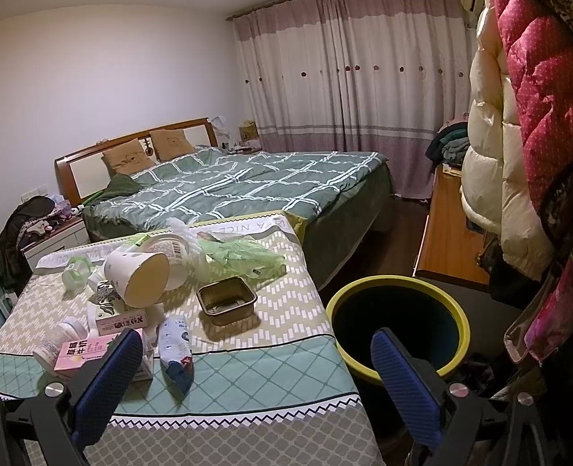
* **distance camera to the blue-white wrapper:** 0.28 meters
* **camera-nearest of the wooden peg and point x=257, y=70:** Can't see any wooden peg
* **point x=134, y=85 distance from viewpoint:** 2.28 meters
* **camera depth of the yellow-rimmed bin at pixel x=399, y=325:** 0.48 meters
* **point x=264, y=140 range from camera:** 3.60 meters
